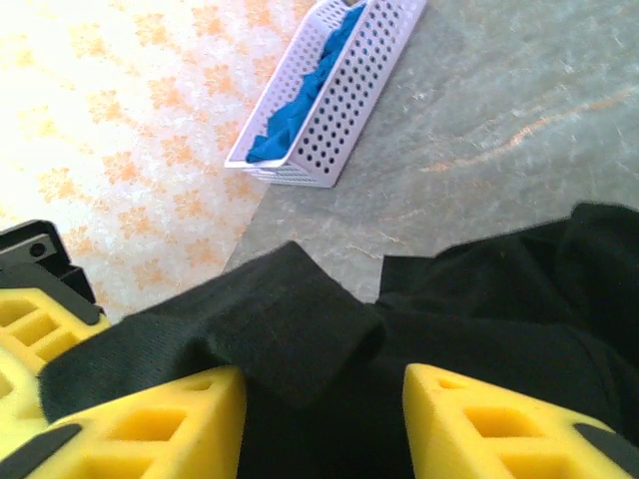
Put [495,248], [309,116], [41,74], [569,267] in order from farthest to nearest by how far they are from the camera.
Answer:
1. [41,74]
2. [309,116]
3. [495,248]
4. [569,267]

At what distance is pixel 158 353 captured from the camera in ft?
0.289

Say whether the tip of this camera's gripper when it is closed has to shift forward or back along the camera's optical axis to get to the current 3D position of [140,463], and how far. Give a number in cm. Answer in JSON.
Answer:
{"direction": "back", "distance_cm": 3.8}

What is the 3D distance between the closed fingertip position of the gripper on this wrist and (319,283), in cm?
2.4

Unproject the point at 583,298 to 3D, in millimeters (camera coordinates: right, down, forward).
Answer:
(130, 31, 194)

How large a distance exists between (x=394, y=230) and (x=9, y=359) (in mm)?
329

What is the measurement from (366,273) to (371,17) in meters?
0.340

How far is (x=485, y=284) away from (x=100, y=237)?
1.988 ft

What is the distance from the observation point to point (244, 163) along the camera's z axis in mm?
589

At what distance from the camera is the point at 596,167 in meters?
0.263

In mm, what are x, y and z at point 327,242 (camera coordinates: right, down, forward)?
(5, 8, 473)

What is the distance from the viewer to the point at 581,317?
0.192 meters

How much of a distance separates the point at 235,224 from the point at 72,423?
688mm

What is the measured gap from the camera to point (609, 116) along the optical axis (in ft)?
0.896

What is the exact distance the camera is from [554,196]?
0.277 metres

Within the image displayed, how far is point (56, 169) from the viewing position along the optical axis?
58.3cm

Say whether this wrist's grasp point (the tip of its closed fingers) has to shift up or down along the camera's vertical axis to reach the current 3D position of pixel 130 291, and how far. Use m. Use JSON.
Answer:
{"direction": "down", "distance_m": 0.061}

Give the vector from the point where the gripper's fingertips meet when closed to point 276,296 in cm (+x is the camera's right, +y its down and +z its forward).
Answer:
(-1.2, -2.1, 0.0)

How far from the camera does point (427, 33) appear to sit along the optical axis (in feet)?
1.692

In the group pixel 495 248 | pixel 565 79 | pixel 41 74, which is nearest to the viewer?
pixel 495 248

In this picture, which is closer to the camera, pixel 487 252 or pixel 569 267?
pixel 569 267

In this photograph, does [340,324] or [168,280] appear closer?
[340,324]

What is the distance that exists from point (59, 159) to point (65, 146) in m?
0.022

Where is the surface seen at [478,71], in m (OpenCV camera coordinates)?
(0.161, -0.171, 0.402)

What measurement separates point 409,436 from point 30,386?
9.7 centimetres

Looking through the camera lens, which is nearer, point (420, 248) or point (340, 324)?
point (340, 324)

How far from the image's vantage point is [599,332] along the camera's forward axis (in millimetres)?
186
